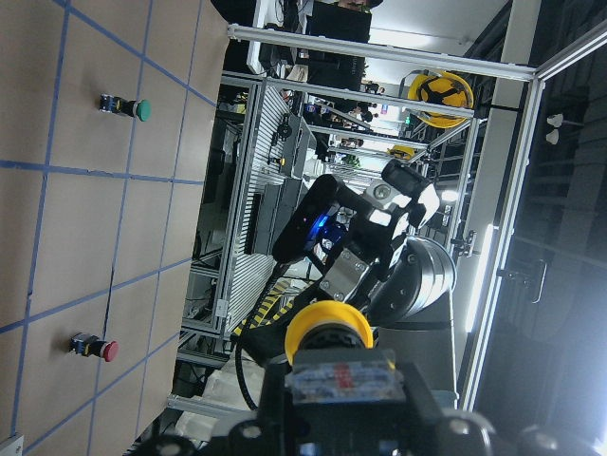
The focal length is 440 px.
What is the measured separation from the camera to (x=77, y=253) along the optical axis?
2.744 ft

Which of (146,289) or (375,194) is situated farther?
(146,289)

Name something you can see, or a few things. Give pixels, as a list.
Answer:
- cap [437, 92]

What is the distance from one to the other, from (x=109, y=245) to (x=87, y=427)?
15.75 inches

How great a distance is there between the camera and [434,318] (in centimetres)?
43.4

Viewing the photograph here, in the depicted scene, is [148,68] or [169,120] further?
[169,120]

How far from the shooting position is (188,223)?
128.8cm

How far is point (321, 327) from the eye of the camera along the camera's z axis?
0.612ft

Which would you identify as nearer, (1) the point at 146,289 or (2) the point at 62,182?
(2) the point at 62,182

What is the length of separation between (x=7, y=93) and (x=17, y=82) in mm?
26

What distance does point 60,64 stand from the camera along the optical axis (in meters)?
0.69

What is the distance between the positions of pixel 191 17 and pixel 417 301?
99.5cm

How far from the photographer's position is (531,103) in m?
1.17

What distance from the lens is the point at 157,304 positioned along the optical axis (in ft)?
3.91

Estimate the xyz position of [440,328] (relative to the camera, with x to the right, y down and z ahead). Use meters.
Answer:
(0.132, 0.100, 0.434)

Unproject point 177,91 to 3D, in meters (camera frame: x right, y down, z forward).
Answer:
(-0.327, -0.341, 1.105)

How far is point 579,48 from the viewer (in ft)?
3.40

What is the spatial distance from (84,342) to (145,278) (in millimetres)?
258
